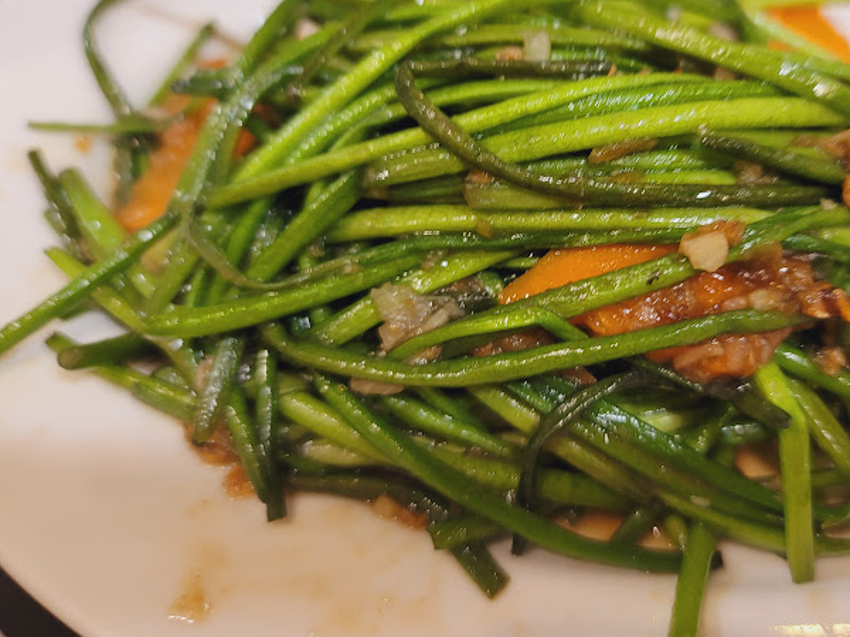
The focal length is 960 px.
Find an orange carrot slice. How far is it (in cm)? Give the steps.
Pixel: (577, 266)
Edge pixels: (499, 293), (673, 245)
Span in the image = sqrt((673 - 499)^2 + (293 - 245)^2) = 180 px
Physical span ≈ 3.0 cm
Distance from the camera = focal length * physical span / span in the image = 960 * 3.0 / 180 = 16.0 cm
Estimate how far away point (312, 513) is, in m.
0.157
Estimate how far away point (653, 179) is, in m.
0.161
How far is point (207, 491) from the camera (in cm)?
15.4
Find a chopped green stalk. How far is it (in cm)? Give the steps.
Pixel: (792, 473)
Edge pixels: (772, 363), (806, 581)
Span in the image = sqrt((806 - 772)^2 + (581 - 363)^2) = 221 px
Physical span ≈ 3.5 cm
Distance from the camera = focal length * physical span / span in the image = 960 * 3.5 / 221 = 15.2 cm
